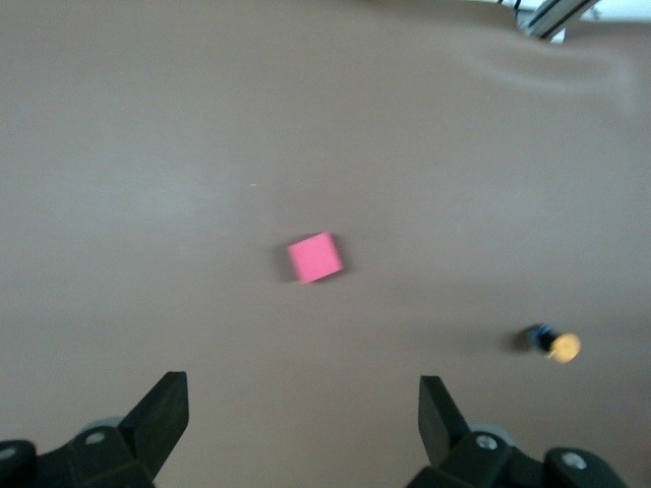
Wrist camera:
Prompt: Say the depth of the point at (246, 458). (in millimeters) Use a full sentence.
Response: The z-distance from the camera to the point at (246, 458) is 641 millimeters.

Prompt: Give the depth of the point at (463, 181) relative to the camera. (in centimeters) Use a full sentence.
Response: The distance from the camera to the point at (463, 181) is 64.2 centimeters.

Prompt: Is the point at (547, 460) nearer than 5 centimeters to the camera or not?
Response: no

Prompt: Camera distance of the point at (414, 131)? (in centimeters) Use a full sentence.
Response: The camera is separated from the point at (414, 131) by 63.4 centimeters.

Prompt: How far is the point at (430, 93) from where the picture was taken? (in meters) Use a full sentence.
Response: The point at (430, 93) sits 0.633 meters from the camera.

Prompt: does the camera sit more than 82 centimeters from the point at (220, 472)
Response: no

